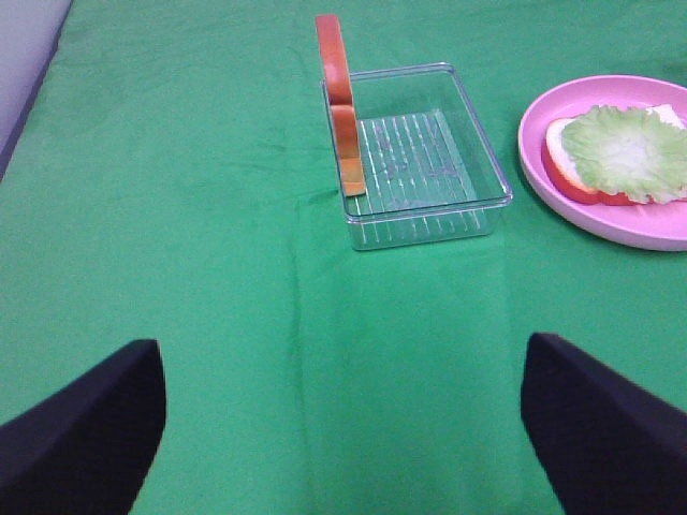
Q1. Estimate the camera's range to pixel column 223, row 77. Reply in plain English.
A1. It's roughly 61.5 centimeters from the lens.

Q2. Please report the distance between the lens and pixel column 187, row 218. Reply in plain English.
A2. 48.0 centimeters from the camera.

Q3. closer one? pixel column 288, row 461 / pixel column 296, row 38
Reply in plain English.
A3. Pixel column 288, row 461, I think.

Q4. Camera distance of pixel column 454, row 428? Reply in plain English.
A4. Roughly 35.1 centimeters.

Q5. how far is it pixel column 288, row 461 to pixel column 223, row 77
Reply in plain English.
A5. I'd say 43.7 centimeters.

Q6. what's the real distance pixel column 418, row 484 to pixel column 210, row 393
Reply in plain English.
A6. Somewhere around 15.2 centimeters.

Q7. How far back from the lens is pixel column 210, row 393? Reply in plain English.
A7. 37.4 centimeters or so.

